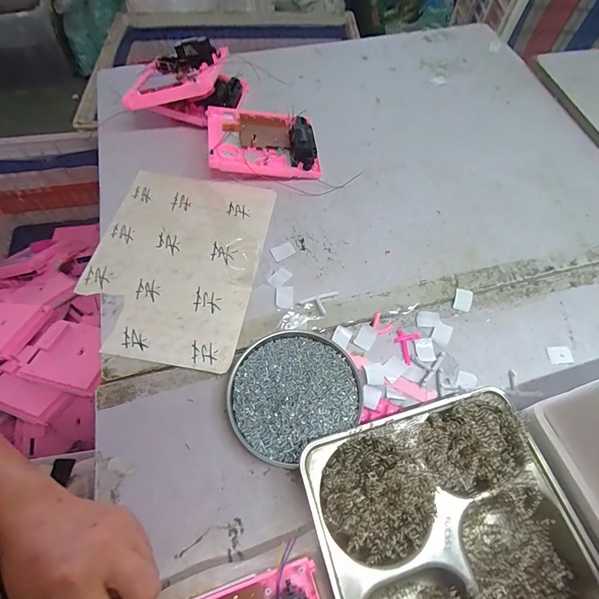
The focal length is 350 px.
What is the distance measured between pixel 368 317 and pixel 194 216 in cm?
27.5

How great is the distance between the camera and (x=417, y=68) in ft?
2.22

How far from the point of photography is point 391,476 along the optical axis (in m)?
0.31

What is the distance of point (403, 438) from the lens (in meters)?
0.33

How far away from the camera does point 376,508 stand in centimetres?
30.1

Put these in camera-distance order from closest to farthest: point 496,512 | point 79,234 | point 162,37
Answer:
point 496,512, point 79,234, point 162,37

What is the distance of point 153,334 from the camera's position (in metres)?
0.40

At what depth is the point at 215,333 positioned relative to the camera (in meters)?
0.41

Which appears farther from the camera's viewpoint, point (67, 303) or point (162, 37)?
point (162, 37)

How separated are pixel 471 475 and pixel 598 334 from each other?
0.26 m

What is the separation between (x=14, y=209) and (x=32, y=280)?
1.123 ft

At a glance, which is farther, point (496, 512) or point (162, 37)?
point (162, 37)

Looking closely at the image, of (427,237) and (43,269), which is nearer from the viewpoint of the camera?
(427,237)

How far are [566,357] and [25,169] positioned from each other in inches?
50.36

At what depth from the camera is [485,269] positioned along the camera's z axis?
0.46m

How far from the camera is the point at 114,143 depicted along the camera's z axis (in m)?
0.56

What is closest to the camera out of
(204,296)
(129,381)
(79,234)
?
(129,381)

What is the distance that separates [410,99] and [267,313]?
501 mm

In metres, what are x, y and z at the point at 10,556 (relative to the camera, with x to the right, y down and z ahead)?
(-0.205, 0.182, 0.249)

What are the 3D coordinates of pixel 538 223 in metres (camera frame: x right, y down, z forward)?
(0.339, -0.108, 0.500)

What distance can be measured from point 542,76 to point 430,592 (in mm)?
828

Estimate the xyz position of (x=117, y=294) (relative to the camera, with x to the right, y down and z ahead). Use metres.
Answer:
(-0.220, -0.006, 0.426)

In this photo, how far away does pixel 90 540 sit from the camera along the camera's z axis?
0.838ft
